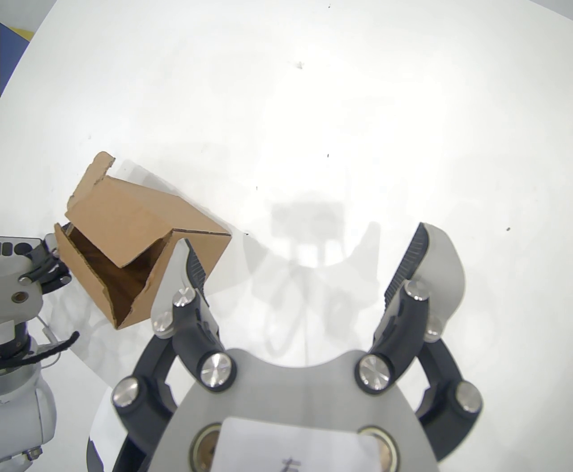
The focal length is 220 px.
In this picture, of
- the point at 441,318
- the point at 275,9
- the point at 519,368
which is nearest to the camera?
the point at 441,318

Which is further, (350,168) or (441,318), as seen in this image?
(350,168)

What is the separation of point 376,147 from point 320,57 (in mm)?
114

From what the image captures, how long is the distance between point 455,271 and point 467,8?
291 millimetres

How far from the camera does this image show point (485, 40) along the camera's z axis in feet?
0.618

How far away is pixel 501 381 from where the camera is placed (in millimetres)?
163

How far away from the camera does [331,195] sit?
0.201m

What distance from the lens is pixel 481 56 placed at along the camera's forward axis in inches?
7.41

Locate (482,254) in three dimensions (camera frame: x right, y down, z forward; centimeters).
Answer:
(16.0, 2.3, 17.6)

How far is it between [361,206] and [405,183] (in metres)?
0.043

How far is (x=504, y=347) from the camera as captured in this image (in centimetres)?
16.6

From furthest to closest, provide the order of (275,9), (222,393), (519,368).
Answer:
(275,9), (519,368), (222,393)

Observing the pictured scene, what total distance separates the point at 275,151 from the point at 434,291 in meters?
0.183

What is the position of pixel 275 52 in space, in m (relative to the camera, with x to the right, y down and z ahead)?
(-0.018, -0.189, 0.224)

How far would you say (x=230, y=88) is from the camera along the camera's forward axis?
0.230m

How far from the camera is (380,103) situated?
201mm

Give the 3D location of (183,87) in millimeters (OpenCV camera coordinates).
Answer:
(-128, -164, 240)

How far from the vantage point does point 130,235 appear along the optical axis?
12.7 cm

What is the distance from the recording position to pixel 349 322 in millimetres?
189

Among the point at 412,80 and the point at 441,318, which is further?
the point at 412,80

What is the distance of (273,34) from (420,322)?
298 millimetres

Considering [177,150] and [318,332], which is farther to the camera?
[177,150]

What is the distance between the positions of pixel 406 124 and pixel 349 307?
17.6 centimetres
